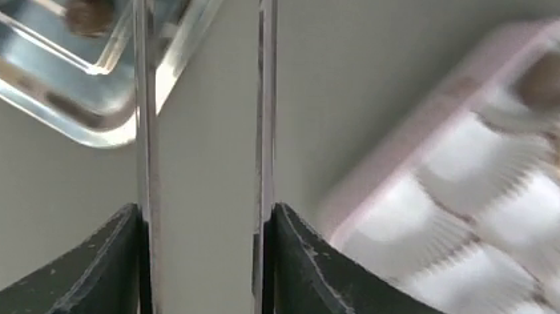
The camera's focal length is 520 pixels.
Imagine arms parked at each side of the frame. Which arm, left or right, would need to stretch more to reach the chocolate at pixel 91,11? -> right
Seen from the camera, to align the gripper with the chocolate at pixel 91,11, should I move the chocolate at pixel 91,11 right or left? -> right
